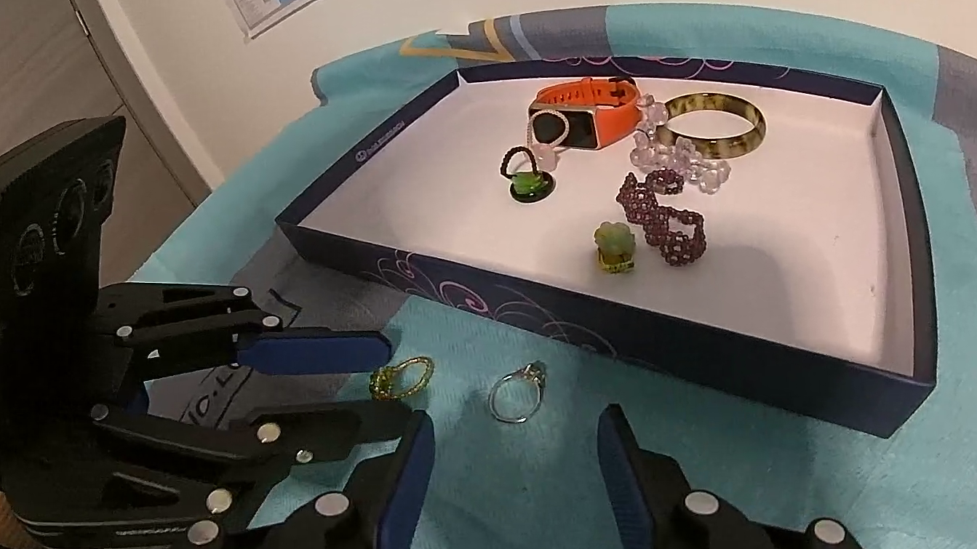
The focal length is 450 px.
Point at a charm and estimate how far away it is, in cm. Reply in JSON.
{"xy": [614, 238], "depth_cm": 16.4}
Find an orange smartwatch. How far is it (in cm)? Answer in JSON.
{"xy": [598, 114], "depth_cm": 21.0}
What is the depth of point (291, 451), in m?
0.113
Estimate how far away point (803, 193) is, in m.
0.163
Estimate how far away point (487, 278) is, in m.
0.146
